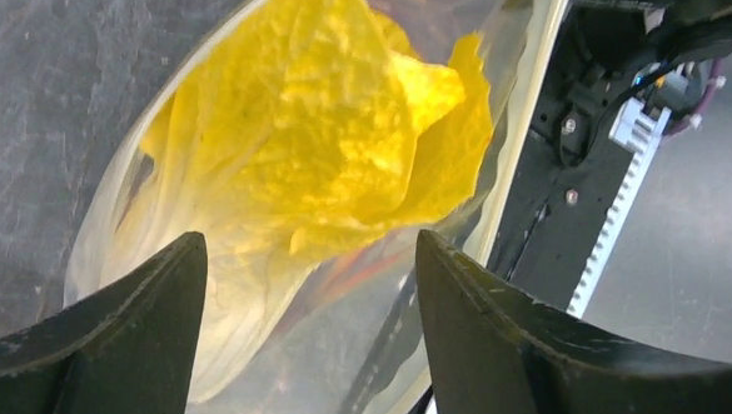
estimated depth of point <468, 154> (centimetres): 16.0
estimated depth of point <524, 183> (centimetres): 42.2
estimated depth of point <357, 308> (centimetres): 38.3
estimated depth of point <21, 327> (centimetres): 32.2
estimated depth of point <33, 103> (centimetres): 32.8
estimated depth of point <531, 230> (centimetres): 42.1
